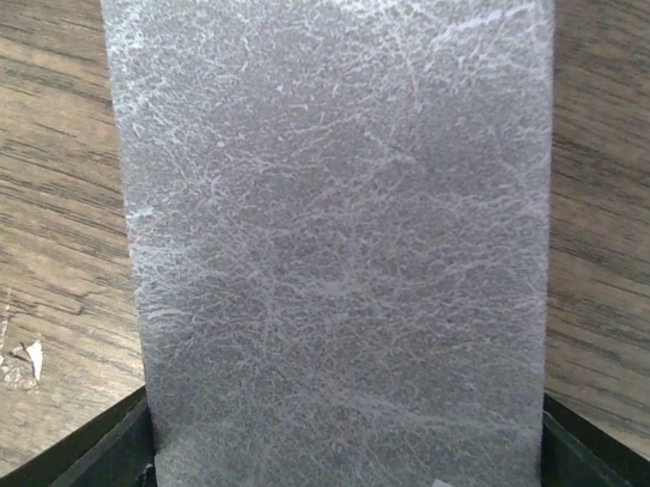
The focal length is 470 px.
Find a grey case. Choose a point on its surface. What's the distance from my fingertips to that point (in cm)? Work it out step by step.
Where the fingertips would meet: at (340, 413), depth: about 9.5 cm
Grey case: at (333, 122), depth: about 6.7 cm
Ahead = object depth - fingertip depth = 6.7 - 9.5 = -2.8 cm
Right of the fingertips: about -0.2 cm
Down from the fingertips: about -5.2 cm
Distance = sqrt(ahead^2 + right^2 + down^2) = sqrt((-2.8)^2 + (-0.2)^2 + (-5.2)^2) = 5.9 cm
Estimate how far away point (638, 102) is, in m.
0.091
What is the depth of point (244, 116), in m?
0.069
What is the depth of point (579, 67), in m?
0.092
